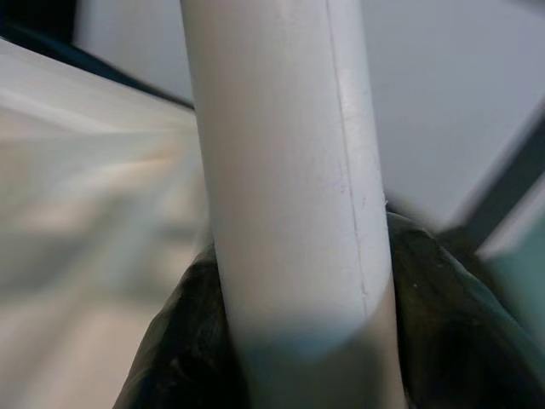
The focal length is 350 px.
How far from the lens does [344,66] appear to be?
6.0cm

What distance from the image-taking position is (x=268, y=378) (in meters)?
0.062

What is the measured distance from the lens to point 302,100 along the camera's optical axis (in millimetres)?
58

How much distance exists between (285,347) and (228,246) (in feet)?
0.067

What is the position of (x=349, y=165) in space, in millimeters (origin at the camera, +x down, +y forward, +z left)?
(-6, 60, -13)

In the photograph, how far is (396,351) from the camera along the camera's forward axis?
0.063 meters

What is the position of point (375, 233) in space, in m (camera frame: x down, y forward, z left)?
(0.006, 0.063, -0.019)

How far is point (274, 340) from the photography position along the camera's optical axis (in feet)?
0.201

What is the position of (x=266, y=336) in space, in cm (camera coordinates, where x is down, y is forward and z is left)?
(2.4, 6.2, 0.1)

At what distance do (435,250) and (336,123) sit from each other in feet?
0.098

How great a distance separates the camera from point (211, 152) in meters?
0.063

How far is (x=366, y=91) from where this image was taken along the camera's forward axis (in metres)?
0.064

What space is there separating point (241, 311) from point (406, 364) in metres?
0.031

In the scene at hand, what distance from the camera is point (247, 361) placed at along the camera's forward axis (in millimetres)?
64

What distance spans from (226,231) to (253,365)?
25mm

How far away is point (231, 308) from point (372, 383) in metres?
0.029

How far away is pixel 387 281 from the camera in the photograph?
64 millimetres
